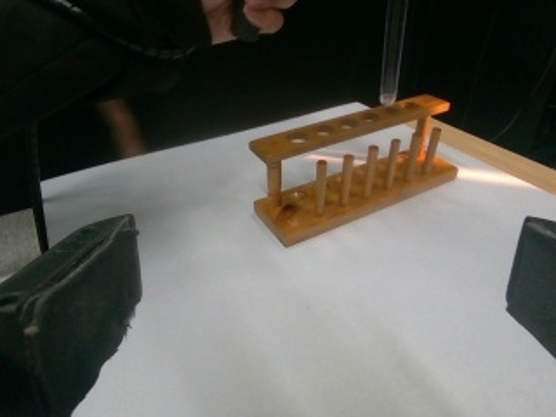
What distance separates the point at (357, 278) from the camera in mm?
325 millimeters

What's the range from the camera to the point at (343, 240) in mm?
366 millimeters

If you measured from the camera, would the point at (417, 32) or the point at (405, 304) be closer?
The point at (405, 304)

